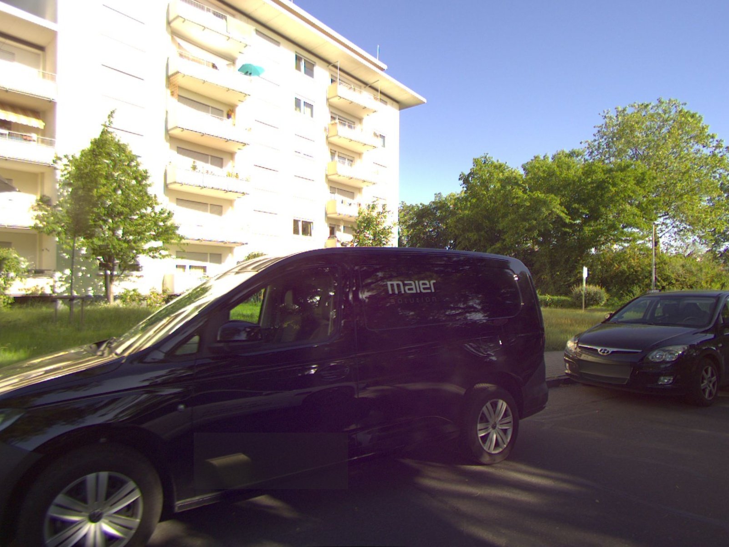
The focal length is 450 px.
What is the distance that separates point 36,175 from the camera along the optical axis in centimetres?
2087

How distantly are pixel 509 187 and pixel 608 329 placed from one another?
2800 cm

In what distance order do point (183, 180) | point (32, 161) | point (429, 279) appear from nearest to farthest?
point (429, 279) < point (32, 161) < point (183, 180)

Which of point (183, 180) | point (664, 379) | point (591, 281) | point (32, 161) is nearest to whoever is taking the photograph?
point (664, 379)

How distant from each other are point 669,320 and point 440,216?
128 feet

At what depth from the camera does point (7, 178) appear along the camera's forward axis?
59.1ft

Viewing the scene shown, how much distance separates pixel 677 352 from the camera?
5.74 meters

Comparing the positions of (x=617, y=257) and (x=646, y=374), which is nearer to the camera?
(x=646, y=374)

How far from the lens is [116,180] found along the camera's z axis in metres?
18.4

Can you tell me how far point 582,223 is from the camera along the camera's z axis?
30.4m

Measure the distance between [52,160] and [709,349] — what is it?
23730 mm

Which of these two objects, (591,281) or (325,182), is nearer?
(591,281)

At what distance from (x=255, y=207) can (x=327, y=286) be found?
86.7 feet

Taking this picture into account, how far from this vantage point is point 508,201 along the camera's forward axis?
36101 mm

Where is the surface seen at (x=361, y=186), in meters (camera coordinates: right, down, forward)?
(-0.26, -6.83, 36.79)

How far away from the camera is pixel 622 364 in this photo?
19.6ft

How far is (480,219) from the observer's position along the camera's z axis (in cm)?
3972

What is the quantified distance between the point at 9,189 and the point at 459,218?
31.2 metres

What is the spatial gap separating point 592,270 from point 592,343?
28506mm

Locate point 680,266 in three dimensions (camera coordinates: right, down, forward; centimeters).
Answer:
(1992, -41, 2849)

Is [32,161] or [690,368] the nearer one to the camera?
[690,368]

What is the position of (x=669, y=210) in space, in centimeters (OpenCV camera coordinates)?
(2605, -518, 3863)

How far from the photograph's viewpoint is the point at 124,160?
1970cm
